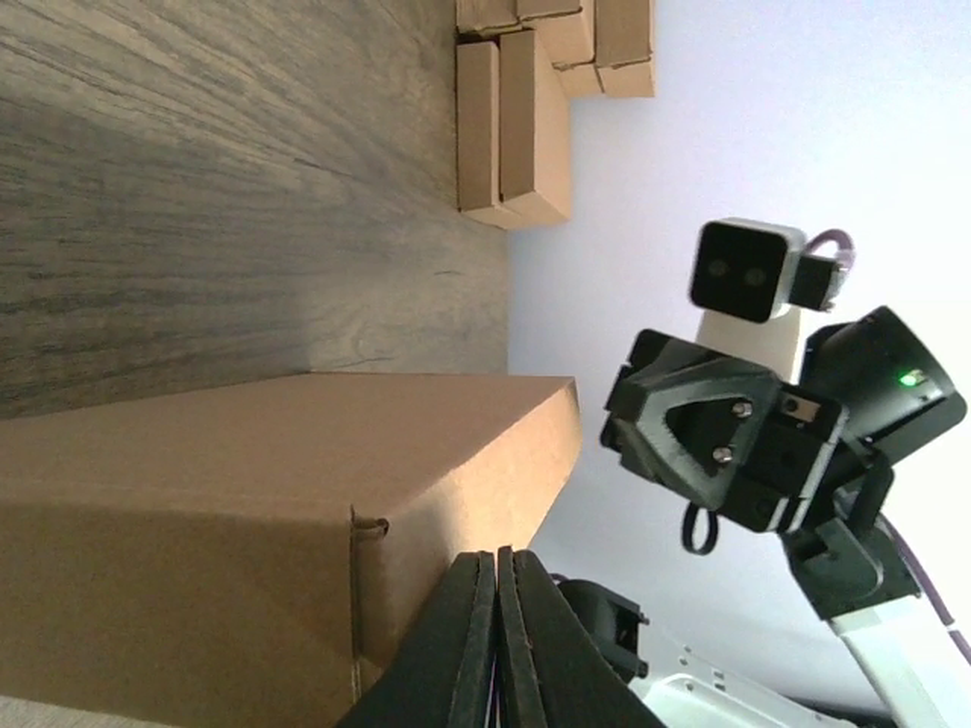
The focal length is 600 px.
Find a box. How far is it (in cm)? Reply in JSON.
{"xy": [534, 105], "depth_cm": 49.6}
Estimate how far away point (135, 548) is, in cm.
7.9
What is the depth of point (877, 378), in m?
0.305
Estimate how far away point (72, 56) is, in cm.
17.0
